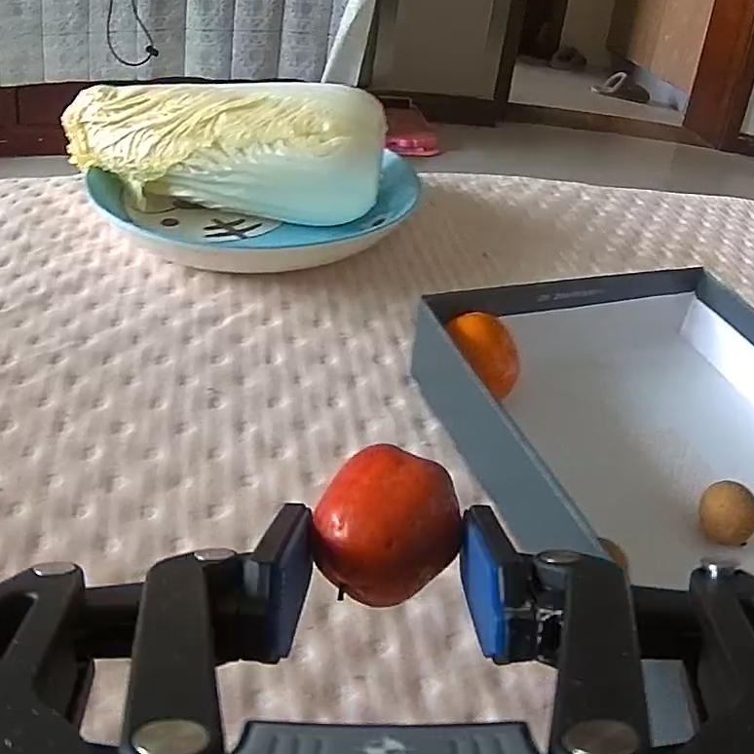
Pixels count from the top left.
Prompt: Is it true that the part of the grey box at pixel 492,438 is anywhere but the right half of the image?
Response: no

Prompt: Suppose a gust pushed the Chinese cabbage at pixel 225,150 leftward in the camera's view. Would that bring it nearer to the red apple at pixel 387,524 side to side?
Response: no

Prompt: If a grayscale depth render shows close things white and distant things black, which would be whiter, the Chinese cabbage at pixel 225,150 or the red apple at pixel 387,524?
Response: the red apple

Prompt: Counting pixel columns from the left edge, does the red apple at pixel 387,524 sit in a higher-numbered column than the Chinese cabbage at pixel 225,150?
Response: yes

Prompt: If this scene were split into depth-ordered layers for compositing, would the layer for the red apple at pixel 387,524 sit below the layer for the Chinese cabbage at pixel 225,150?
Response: no

